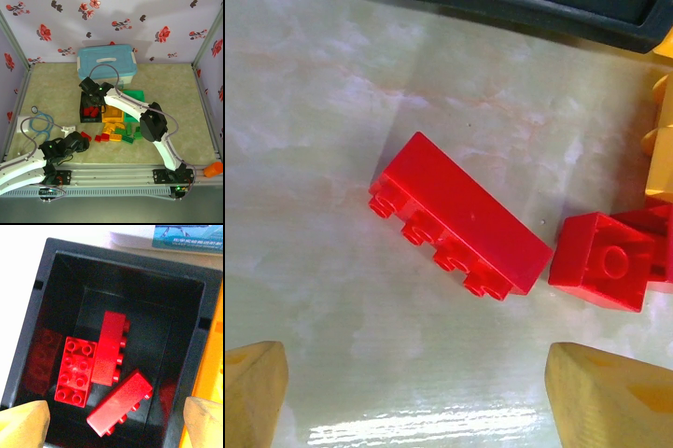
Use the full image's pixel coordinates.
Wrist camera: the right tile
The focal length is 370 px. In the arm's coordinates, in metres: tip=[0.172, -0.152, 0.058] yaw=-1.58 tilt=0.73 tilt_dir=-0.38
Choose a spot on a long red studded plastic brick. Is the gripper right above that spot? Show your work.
Long red studded plastic brick: pixel (458, 229)
Where the gripper would land: (378, 320)
Offset right in the picture ≈ 0.020 m
Offset up in the picture ≈ 0.032 m
Picture right, in the arm's axes = (cos(yaw), sin(yaw)) = (cos(-1.58), sin(-1.58)) = (-0.009, -1.000)
Picture up, in the arm's axes = (-sin(yaw), cos(yaw)) = (1.000, -0.009)
Move = offset right * picture right + offset up * picture up = 0.020 * (-0.009, -1.000) + 0.032 * (1.000, -0.009) = (0.032, -0.020) m
New position = tip + move = (0.172, -0.152) + (0.032, -0.020) = (0.204, -0.172) m
Length of the move = sqrt(0.032^2 + (-0.020)^2) = 0.038 m
Lined up (within 0.02 m)? 0.038 >= 0.02, so no
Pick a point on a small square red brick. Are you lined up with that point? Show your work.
Small square red brick: pixel (603, 262)
Where the gripper would land: (378, 320)
Offset right in the picture ≈ 0.086 m
Offset up in the picture ≈ 0.023 m
Picture right, in the arm's axes = (cos(yaw), sin(yaw)) = (cos(-1.58), sin(-1.58)) = (-0.009, -1.000)
Picture up, in the arm's axes = (-sin(yaw), cos(yaw)) = (1.000, -0.009)
Move = offset right * picture right + offset up * picture up = 0.086 * (-0.009, -1.000) + 0.023 * (1.000, -0.009) = (0.022, -0.086) m
New position = tip + move = (0.172, -0.152) + (0.022, -0.086) = (0.194, -0.238) m
Length of the move = sqrt(0.022^2 + (-0.086)^2) = 0.089 m
Lined up (within 0.02 m)? 0.089 >= 0.02, so no
